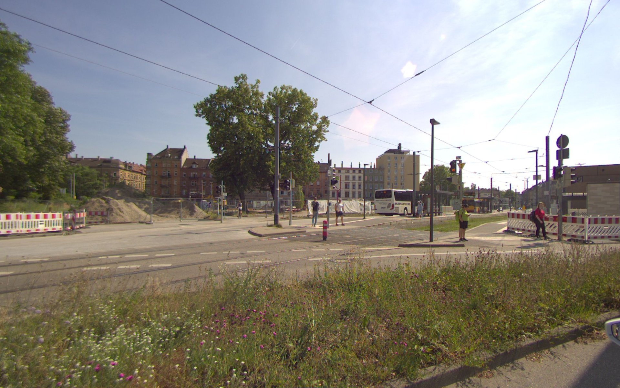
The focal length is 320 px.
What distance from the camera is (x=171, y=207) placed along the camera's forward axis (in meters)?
37.5

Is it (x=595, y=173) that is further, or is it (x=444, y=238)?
(x=595, y=173)

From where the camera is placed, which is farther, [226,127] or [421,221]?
[226,127]

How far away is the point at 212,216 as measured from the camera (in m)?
31.4

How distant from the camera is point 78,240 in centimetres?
1255

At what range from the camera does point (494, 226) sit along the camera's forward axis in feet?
61.4

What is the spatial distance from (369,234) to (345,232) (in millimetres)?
1397

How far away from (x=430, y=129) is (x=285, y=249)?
7.30 m

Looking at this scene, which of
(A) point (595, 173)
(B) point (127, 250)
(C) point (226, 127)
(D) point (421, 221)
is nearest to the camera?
(B) point (127, 250)

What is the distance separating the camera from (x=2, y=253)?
8.90 meters

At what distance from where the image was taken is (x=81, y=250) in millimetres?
9529

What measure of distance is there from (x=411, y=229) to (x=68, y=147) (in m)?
40.4

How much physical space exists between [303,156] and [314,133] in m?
5.47

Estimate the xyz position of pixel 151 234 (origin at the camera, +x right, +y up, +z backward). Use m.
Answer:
(-7.47, -1.70, -14.82)

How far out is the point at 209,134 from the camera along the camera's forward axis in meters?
51.3

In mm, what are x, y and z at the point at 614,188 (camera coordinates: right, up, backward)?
(19213, 444, -20216)

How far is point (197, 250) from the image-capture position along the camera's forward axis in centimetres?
996

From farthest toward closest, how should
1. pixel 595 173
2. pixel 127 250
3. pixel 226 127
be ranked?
pixel 595 173
pixel 226 127
pixel 127 250

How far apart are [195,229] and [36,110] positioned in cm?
2718

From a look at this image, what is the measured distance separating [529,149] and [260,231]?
17326 millimetres

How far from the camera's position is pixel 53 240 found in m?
12.5

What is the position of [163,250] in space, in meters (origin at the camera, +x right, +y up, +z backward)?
(-4.51, -1.56, -9.60)

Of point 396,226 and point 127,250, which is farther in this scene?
point 396,226
